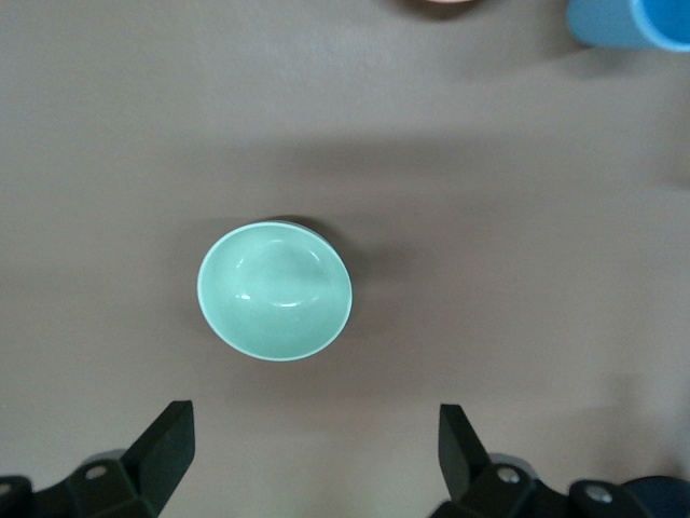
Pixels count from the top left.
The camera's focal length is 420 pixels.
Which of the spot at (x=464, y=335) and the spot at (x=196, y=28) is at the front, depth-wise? the spot at (x=196, y=28)
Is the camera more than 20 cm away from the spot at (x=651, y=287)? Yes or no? yes
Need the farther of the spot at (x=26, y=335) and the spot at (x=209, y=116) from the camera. the spot at (x=26, y=335)
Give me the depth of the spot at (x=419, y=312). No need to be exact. 43 cm
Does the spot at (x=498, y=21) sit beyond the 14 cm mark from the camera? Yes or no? yes
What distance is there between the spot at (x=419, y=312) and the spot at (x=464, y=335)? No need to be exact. 6 cm
